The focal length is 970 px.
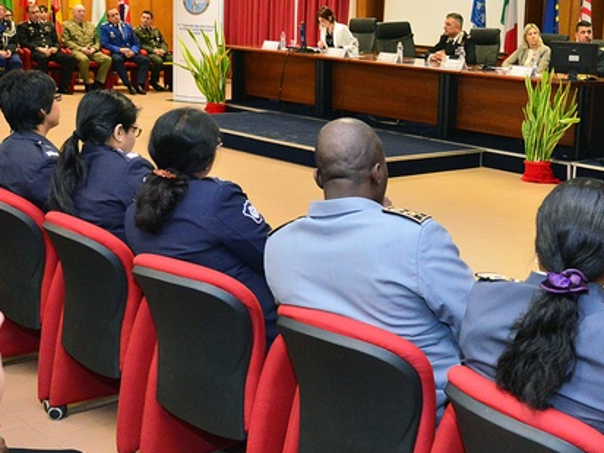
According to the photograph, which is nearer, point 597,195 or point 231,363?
point 597,195

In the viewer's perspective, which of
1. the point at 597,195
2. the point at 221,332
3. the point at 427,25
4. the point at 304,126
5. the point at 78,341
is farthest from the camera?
the point at 427,25

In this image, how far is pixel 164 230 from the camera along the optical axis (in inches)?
111

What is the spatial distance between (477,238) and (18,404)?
3.12 meters

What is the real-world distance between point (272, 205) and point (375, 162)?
175 inches

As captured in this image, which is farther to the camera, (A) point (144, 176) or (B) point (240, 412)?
(A) point (144, 176)

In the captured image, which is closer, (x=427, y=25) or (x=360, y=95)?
(x=360, y=95)

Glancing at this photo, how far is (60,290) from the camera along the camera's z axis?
3.33 meters

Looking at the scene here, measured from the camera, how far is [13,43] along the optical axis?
13.2m

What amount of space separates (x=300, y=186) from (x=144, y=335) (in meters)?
4.72

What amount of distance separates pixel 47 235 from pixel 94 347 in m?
0.37

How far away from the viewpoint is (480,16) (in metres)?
11.7

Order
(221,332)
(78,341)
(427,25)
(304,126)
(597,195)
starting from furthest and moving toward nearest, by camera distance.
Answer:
(427,25) → (304,126) → (78,341) → (221,332) → (597,195)

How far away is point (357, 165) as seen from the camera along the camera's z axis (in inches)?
94.8

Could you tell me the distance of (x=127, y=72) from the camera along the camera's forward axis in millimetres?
13888

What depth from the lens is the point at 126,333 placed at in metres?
3.02

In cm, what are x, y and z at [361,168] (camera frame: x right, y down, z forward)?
(15, -14, 241)

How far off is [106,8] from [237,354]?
1315 centimetres

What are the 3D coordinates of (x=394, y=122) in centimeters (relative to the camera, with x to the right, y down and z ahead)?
(97, -110, 1024)

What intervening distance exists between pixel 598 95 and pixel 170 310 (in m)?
6.56

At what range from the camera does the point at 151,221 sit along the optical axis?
2.80 m

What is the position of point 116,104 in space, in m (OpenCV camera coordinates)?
(-0.59, -0.40, 3.32)

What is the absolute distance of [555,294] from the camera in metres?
1.68
